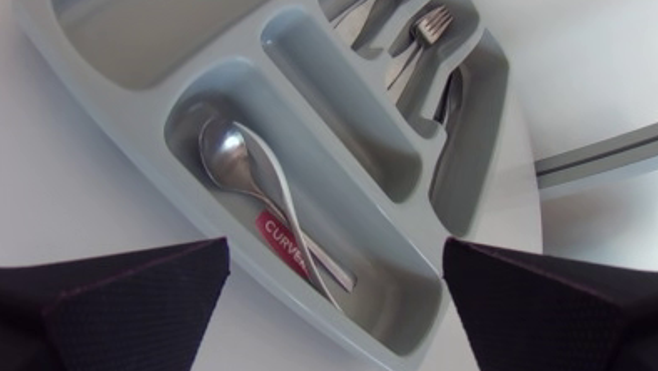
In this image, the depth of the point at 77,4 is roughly 141 millimeters.
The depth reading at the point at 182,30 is 184 millimeters.
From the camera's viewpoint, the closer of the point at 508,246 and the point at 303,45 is the point at 303,45.
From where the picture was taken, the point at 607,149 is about 462 millimeters away.
